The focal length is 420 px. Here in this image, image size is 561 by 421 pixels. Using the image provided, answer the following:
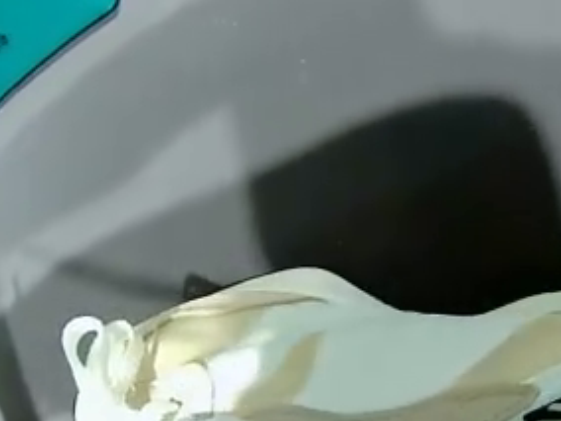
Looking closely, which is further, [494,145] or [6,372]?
[6,372]

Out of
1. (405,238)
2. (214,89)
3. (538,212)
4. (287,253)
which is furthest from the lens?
(214,89)

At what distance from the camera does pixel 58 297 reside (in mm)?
276

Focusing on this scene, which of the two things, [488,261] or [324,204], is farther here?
[324,204]

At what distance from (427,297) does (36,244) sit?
29.2 centimetres

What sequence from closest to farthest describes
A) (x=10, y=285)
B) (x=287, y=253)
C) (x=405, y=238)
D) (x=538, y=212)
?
(x=538, y=212) < (x=405, y=238) < (x=287, y=253) < (x=10, y=285)

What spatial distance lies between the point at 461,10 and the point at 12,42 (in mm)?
328

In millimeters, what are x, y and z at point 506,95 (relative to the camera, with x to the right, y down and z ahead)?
(89, -51, 149)

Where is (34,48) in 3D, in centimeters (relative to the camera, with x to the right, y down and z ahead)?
(-21.0, -15.3, 30.0)

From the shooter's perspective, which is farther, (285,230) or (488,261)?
(285,230)

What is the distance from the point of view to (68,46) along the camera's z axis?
309mm

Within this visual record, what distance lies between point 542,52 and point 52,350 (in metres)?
0.360

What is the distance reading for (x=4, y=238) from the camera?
1.090 ft

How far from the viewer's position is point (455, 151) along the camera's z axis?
157mm

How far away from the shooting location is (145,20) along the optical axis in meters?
0.259

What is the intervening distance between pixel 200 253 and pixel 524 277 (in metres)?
0.152

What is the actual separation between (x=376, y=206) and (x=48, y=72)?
0.315m

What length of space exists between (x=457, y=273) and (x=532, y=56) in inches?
3.90

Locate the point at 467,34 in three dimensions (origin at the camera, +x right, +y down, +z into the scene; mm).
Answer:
(77, -81, 159)

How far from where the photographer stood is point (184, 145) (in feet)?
0.739

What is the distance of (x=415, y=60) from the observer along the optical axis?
0.169 m

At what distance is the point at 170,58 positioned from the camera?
24.0cm

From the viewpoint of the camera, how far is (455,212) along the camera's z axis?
0.507 ft
